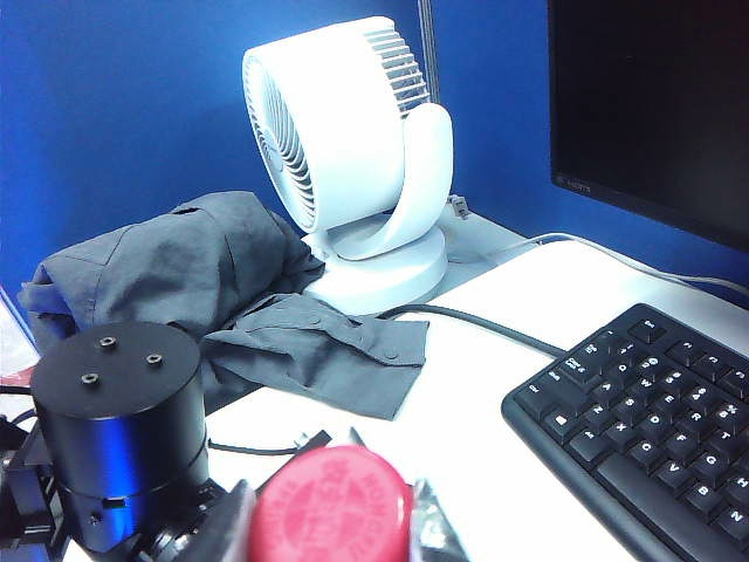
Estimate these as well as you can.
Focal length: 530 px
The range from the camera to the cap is nine centimetres.
